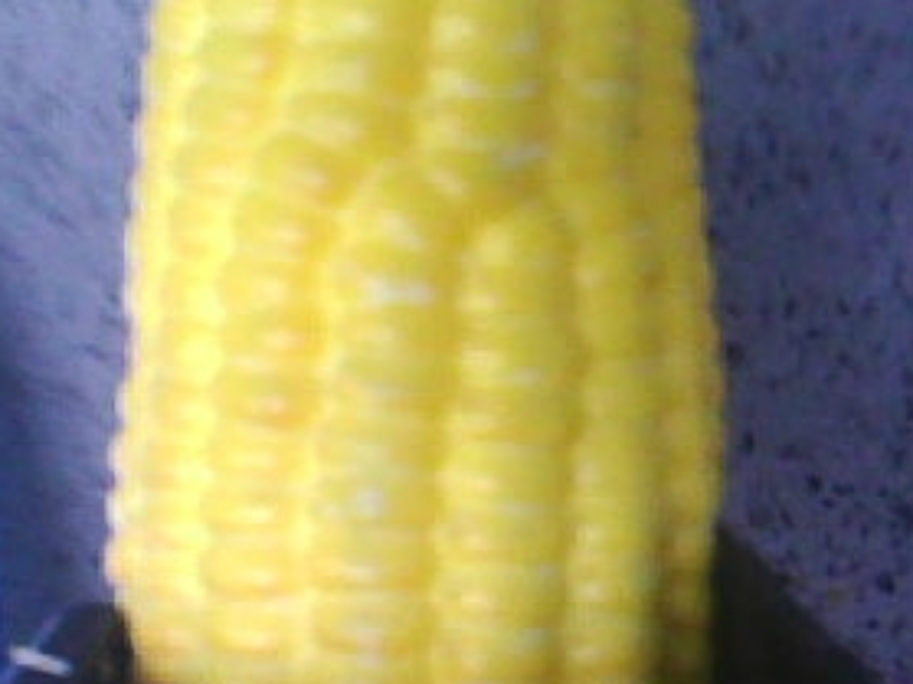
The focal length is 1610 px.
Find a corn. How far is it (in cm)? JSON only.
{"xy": [420, 453], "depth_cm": 9.7}
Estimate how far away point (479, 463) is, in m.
0.097
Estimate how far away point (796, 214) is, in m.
0.212
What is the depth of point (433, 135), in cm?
10.1
